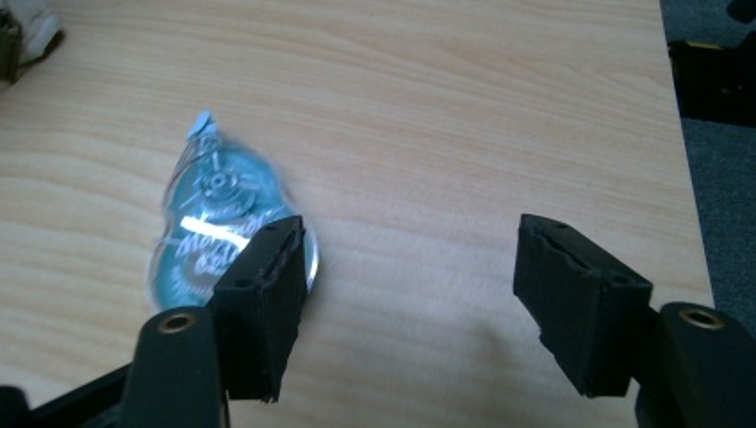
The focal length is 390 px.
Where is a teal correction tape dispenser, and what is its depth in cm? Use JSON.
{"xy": [223, 200], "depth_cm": 12.8}
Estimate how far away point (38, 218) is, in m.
0.145
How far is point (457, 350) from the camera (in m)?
0.115
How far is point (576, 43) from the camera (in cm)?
19.1
